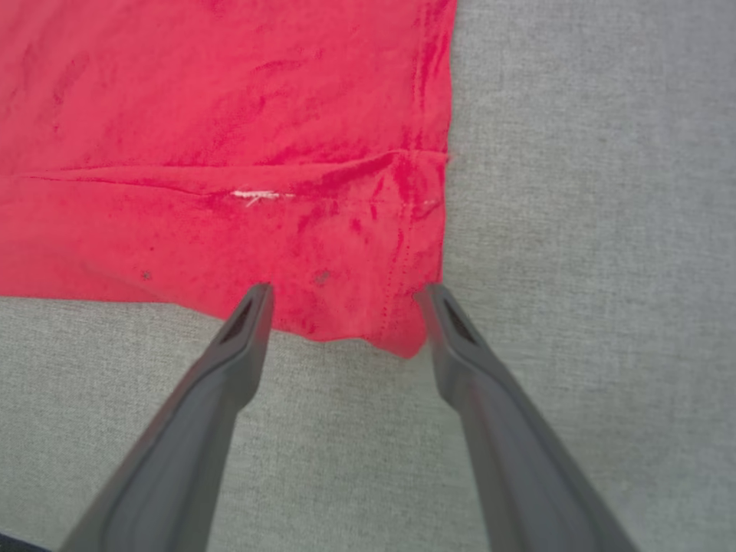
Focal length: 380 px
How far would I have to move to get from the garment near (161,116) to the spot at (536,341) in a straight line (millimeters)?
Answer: 203 millimeters.
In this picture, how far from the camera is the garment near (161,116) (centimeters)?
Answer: 17.7 centimeters.
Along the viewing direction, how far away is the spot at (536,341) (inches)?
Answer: 6.2 inches.
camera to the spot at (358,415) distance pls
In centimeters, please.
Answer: 16.0 centimeters.
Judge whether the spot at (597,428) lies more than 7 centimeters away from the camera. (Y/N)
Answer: Y.
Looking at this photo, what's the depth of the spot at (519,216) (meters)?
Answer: 0.164 meters.
